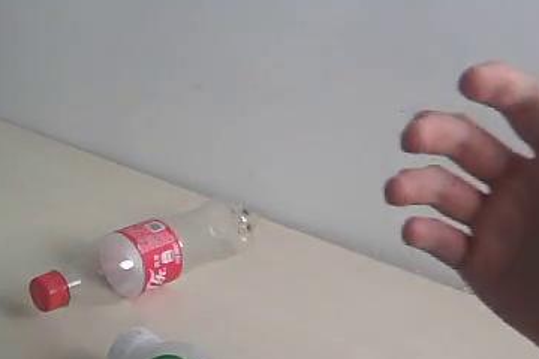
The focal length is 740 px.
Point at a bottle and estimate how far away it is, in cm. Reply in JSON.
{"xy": [150, 253], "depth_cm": 63.2}
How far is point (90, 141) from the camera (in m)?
0.91
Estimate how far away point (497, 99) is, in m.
0.30
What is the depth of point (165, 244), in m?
0.64
